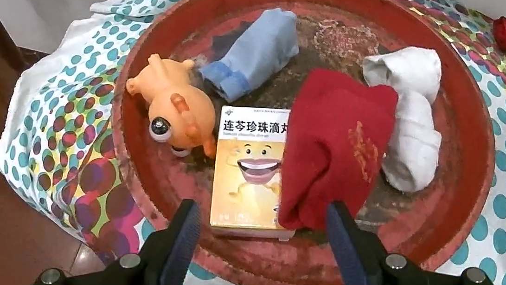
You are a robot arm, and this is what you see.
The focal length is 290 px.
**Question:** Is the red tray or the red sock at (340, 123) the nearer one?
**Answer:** the red sock

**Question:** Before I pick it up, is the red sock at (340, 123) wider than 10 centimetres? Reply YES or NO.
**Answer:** NO

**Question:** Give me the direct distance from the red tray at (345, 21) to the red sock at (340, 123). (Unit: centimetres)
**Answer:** 21.3 centimetres

